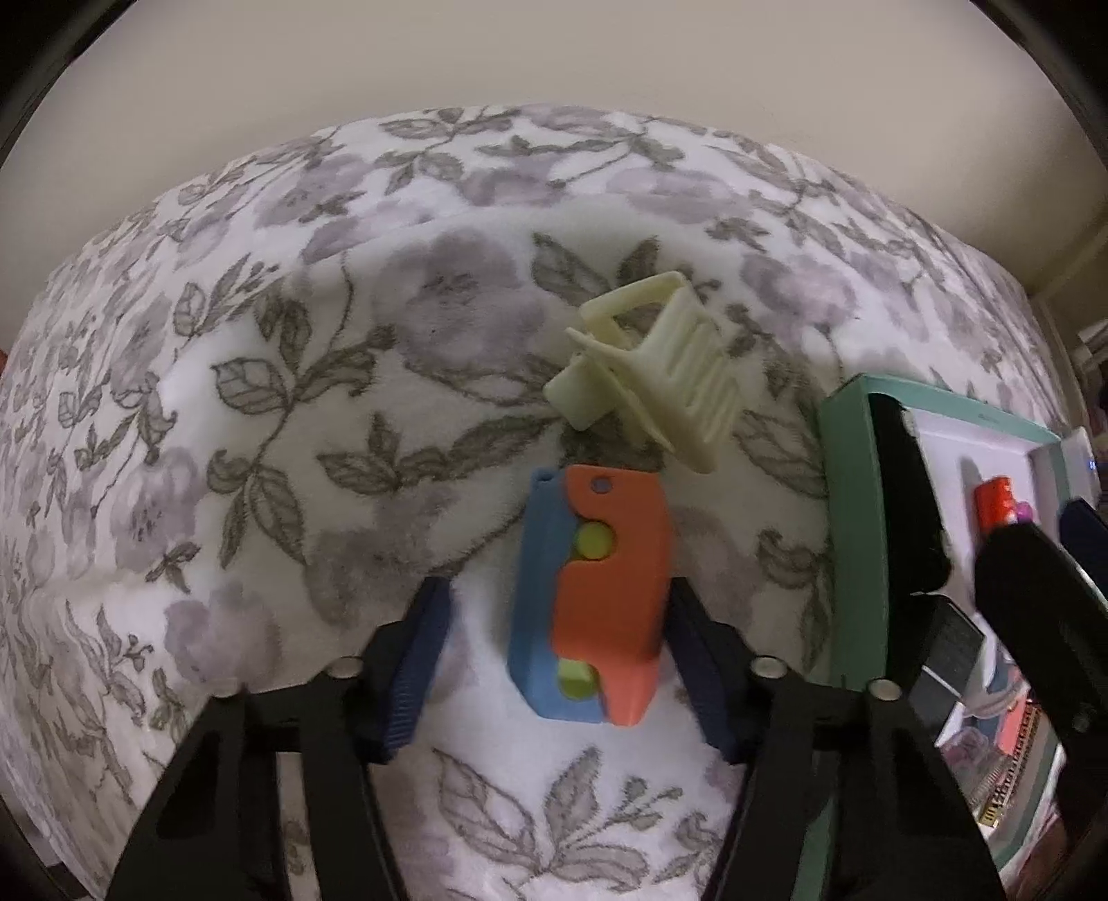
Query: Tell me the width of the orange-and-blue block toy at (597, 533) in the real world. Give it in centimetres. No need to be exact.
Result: Close to 4 cm.
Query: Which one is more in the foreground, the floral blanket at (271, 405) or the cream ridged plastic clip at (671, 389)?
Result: Looks like the cream ridged plastic clip.
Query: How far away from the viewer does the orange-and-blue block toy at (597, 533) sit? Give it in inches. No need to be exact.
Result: I'd estimate 4 in.
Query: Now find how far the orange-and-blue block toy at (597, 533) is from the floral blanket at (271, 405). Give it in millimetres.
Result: Looks like 134 mm.
